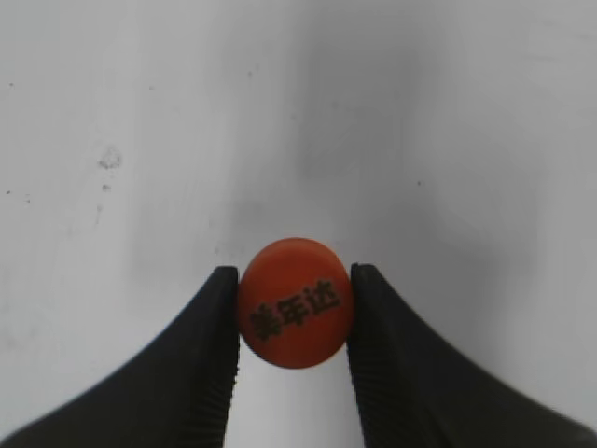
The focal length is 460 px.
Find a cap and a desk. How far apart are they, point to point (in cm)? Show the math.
Cap: at (294, 316), depth ~ 10.6 cm
Desk: at (141, 111), depth ~ 16.0 cm
Gap in the image plane ~ 8.0 cm
Depth gap = 16.0 - 10.6 = 5.4 cm
Distance = sqrt(gap in the image plane**2 + depth gap**2) = sqrt(8.0**2 + 5.4**2) = 9.7 cm
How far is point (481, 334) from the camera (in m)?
0.163
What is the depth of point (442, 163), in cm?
16.1
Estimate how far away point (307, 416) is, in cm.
16.4
